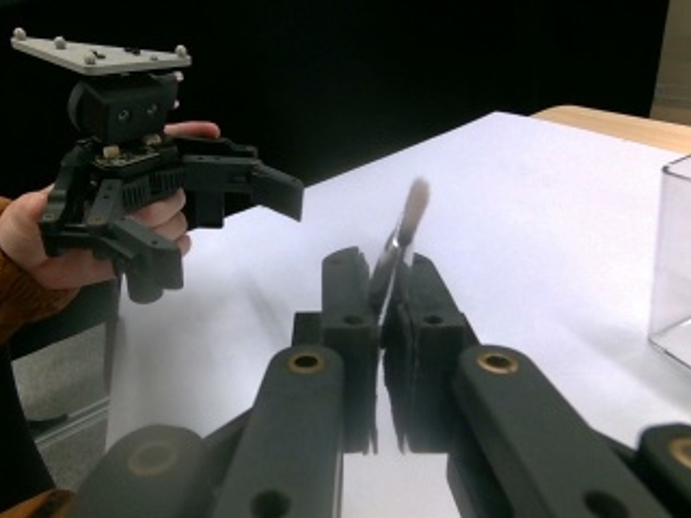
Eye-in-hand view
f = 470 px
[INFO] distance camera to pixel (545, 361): 26.1 cm
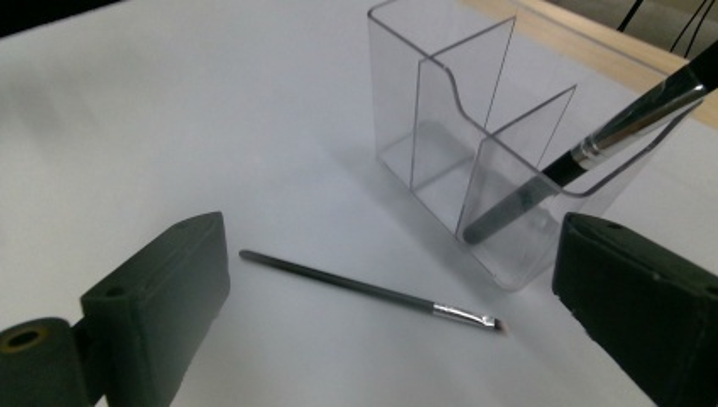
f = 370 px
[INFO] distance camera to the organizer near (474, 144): 15.4 cm
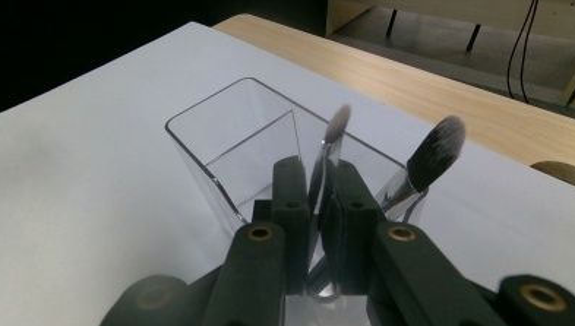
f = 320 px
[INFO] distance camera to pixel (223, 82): 38.7 cm
